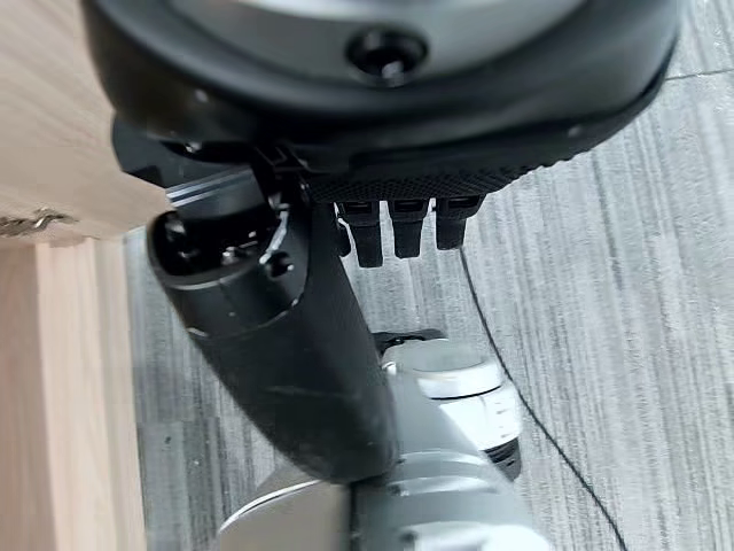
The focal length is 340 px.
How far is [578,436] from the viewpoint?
1.661 ft

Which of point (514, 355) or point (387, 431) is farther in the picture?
point (514, 355)

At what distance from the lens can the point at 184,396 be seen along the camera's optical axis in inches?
22.61

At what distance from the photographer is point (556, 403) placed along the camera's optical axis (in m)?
0.513

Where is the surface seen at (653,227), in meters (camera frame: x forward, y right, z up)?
(0.512, 0.425, 0.087)

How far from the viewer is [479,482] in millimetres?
107

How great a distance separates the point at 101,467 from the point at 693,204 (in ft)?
3.129

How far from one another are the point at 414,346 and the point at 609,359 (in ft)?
1.168

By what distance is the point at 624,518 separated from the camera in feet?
1.610

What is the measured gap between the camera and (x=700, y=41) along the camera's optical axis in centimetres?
51.9

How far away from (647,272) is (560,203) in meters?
0.158

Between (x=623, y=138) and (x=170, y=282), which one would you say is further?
(x=623, y=138)

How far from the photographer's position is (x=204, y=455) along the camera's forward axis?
563mm

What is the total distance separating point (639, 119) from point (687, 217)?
16.2 cm

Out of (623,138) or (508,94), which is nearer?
(508,94)

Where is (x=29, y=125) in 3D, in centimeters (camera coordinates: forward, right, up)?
(31.4, -30.6, 14.7)

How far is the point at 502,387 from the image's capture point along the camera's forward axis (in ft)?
0.941
